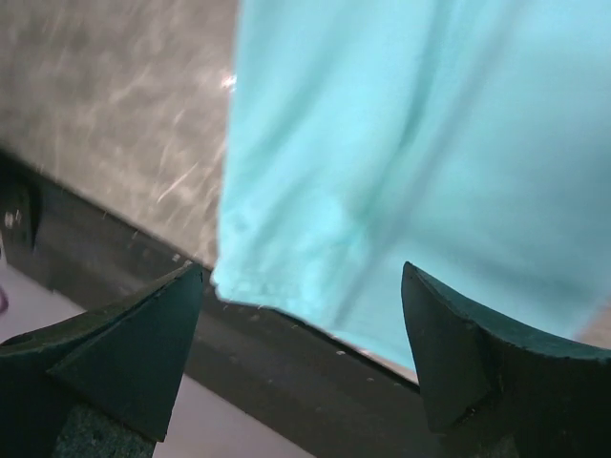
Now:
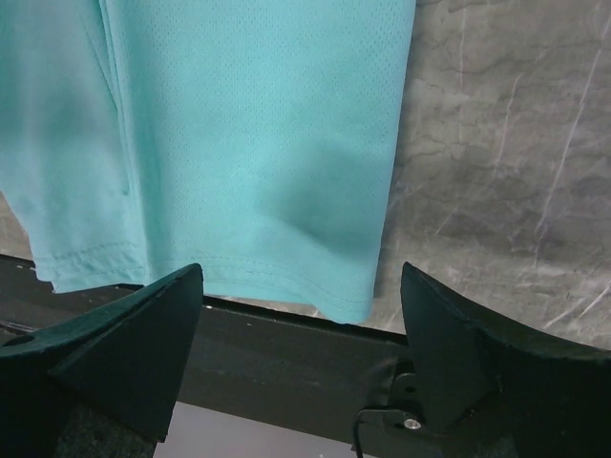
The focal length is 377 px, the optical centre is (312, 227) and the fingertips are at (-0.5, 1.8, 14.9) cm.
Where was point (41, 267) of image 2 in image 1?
[223, 273]
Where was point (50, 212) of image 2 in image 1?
[258, 236]
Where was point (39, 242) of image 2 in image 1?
[238, 255]
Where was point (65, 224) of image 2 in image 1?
[264, 250]
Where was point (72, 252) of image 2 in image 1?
[257, 271]
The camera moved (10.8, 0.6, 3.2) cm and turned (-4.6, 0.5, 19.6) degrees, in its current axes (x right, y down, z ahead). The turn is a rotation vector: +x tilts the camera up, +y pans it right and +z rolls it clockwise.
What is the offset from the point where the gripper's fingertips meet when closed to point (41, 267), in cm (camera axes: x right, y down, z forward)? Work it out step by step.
Same point in image 1: (223, 273)
Lens distortion: small
With the camera's turn undone = (223, 273) rotated by (4.6, -0.5, -19.6) degrees = (236, 271)
Disparity in x = 236 - 41 = 195 px
Pixels from centre = 236 - 312 = -76 px
Depth = (focal length · move right - pixels from centre · move ahead) / disparity = (377 · 10.8 - (-76) · 3.2) / 195 = (4071.6 - (-243.2)) / 195 = 4314.8 / 195 = 22.1 cm
Right of the camera ≈ -16.2 cm
Down from the camera ≈ 2.4 cm
From the fingertips = (right, down, depth) - fingertips = (-16.2, 2.4, 22.1) - (-0.5, 1.8, 14.9) = (-15.7, 0.6, 7.2) cm
Between the fingers? no
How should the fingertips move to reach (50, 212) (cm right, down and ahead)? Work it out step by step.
Same point in image 1: (258, 236)
Lens distortion: small
With the camera's turn undone = (258, 236) rotated by (4.6, -0.5, -19.6) degrees = (256, 224)
Disparity in x = 256 - 50 = 206 px
Pixels from centre = 256 - 312 = -56 px
Depth = (focal length · move right - pixels from centre · move ahead) / disparity = (377 · 10.8 - (-56) · 3.2) / 206 = (4071.6 - (-179.2)) / 206 = 4250.8 / 206 = 20.6 cm
Right of the camera ≈ -14.6 cm
Down from the camera ≈ -0.8 cm
From the fingertips = (right, down, depth) - fingertips = (-14.6, -0.8, 20.6) - (-0.5, 1.8, 14.9) = (-14.1, -2.6, 5.7) cm
Between the fingers? no
